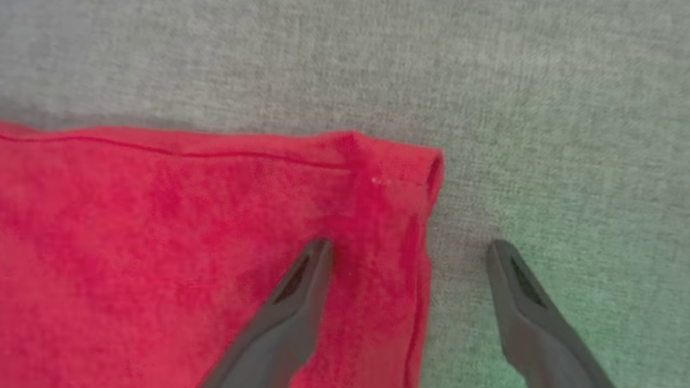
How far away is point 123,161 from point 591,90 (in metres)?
0.12

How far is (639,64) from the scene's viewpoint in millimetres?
92

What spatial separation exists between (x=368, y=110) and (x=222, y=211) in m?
0.05

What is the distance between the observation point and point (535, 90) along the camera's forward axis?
0.10 m

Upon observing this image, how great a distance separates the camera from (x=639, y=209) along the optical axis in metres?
0.09

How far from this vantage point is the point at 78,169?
0.12m

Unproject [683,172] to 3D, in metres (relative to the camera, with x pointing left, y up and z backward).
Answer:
(-0.085, 0.006, -0.087)

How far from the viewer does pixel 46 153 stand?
0.382 ft

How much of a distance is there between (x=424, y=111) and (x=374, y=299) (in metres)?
0.05

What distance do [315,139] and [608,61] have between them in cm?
7.8

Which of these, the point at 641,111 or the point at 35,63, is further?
the point at 35,63

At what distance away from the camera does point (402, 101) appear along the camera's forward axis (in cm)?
10.4

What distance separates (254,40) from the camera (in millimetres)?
114

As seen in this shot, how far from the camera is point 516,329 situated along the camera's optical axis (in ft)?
0.24

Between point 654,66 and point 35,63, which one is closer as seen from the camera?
point 654,66

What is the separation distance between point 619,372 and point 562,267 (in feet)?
0.10

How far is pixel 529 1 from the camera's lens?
0.10 metres

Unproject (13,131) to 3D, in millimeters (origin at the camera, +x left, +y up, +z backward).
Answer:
(89, 17, -119)

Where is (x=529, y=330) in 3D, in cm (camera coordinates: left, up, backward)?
(-3.4, -2.6, -6.9)

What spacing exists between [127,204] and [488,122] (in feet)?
0.32
